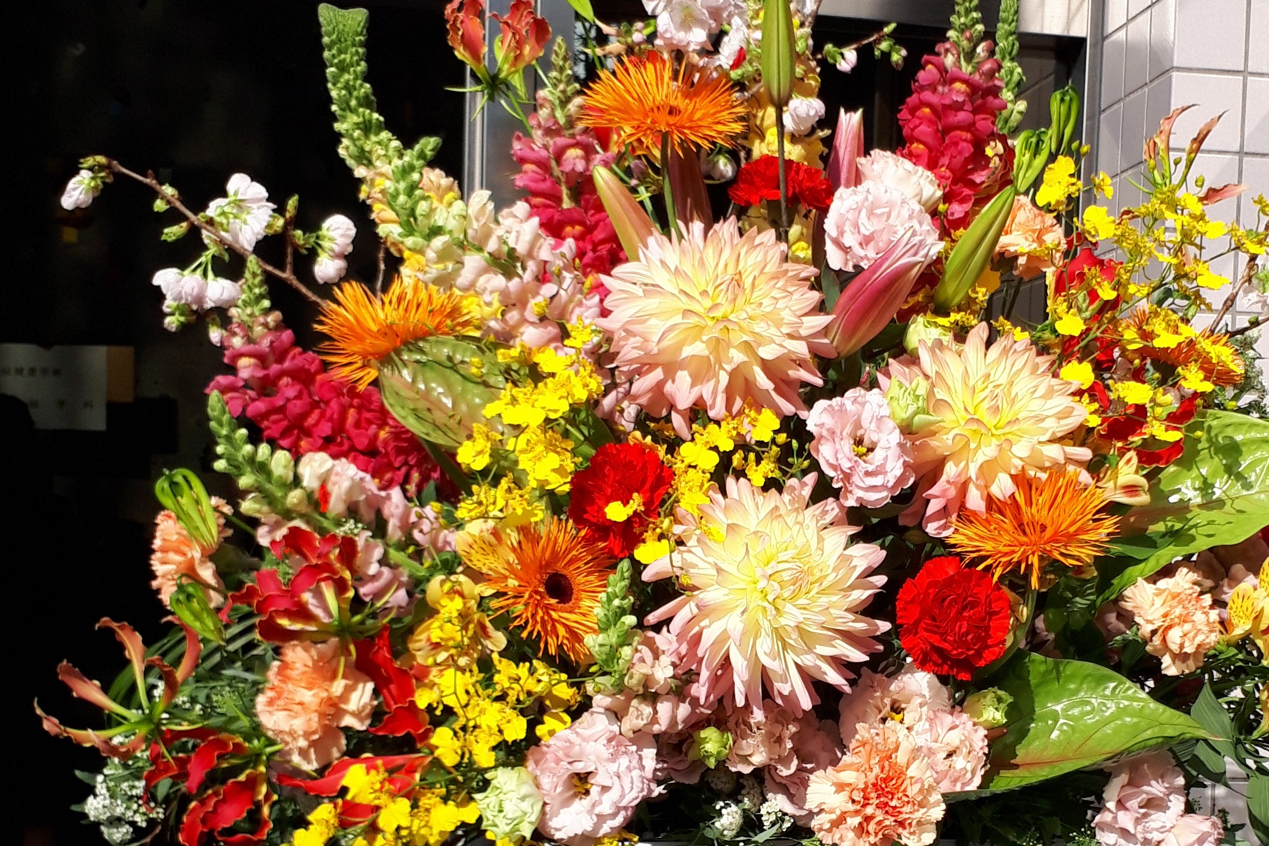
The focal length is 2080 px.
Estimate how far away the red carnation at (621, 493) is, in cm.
138.0
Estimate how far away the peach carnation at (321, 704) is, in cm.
143.5
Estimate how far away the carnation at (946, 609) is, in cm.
134.5
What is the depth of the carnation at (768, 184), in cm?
156.0
